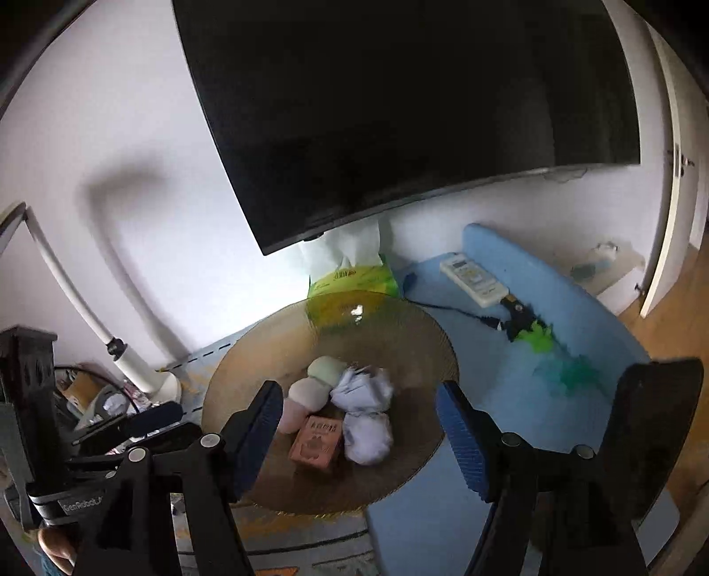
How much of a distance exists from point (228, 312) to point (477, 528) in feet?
1.56

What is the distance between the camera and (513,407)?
0.24 meters

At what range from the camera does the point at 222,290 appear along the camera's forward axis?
0.42 m

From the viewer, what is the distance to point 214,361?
0.44 m

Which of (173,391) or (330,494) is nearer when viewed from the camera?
(330,494)

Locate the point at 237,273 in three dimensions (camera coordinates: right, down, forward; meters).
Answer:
(-0.193, -0.065, 0.413)

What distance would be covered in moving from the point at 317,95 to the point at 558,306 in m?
0.36

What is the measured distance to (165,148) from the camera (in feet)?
0.86

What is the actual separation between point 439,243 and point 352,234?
0.17m

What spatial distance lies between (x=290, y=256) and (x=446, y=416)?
0.38 metres

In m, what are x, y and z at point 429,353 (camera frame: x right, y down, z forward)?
(0.074, 0.041, 0.270)

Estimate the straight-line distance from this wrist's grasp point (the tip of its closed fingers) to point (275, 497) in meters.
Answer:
0.15

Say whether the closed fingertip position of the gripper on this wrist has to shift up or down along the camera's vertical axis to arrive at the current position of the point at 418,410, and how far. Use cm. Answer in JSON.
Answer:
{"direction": "down", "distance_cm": 5.7}

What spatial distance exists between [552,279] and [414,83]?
0.28 metres

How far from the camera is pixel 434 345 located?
0.27 metres

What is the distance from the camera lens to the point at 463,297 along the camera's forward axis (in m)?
0.39

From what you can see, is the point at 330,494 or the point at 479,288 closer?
the point at 330,494

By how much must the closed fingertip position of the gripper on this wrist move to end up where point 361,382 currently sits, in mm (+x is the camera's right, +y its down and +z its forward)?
(4, 33, 140)

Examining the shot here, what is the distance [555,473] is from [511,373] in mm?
254

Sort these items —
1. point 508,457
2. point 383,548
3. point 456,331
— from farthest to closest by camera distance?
1. point 456,331
2. point 383,548
3. point 508,457

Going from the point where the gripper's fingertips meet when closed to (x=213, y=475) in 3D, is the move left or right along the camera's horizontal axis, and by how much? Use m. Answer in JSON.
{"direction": "left", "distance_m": 0.040}

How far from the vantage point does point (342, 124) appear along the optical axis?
9.42 inches

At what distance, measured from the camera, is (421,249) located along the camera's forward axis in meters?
0.47

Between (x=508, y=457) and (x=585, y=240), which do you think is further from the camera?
(x=585, y=240)

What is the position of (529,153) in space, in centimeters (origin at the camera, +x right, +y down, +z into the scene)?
(25.7, -23.9, 29.5)

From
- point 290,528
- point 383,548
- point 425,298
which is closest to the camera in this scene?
point 383,548

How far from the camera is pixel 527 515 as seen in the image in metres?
0.04
